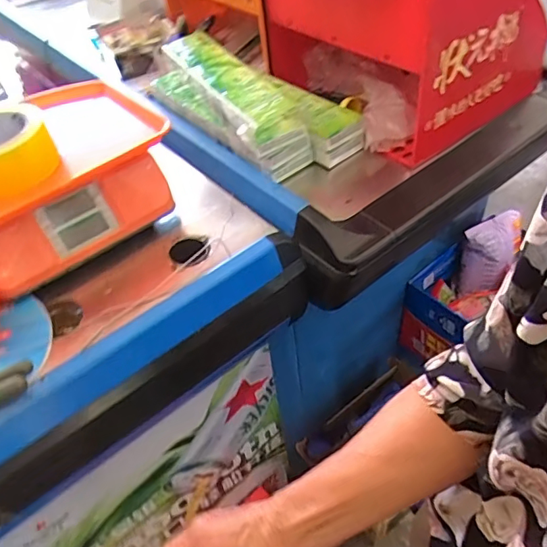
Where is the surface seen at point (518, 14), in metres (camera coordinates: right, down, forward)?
(0.319, -0.338, 0.645)

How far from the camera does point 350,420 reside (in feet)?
3.09

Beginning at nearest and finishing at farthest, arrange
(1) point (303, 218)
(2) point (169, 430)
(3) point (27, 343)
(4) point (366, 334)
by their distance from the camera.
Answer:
(3) point (27, 343) → (1) point (303, 218) → (2) point (169, 430) → (4) point (366, 334)

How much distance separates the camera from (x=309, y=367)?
86.9cm

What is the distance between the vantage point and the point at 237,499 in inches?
38.21

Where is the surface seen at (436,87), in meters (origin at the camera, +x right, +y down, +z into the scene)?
(0.203, -0.231, 0.617)

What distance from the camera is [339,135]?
0.69 meters

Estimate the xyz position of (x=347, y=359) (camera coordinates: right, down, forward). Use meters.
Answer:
(0.142, 0.165, 0.969)

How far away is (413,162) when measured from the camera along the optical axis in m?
0.70

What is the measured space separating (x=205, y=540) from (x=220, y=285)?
0.26 meters

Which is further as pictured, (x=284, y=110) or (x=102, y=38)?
(x=102, y=38)

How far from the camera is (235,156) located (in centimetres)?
71.9

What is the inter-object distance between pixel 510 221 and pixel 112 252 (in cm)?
76.9

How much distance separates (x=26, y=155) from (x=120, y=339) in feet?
0.77

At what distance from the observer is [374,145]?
70.6cm

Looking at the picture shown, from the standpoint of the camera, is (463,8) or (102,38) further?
(102,38)

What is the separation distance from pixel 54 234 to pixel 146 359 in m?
0.20

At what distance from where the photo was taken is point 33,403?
477mm

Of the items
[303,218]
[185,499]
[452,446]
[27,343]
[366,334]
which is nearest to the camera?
[452,446]

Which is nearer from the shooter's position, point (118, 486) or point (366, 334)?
point (118, 486)

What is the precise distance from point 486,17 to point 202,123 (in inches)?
16.12

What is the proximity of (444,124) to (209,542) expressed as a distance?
1.876 feet

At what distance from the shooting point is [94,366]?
498 millimetres
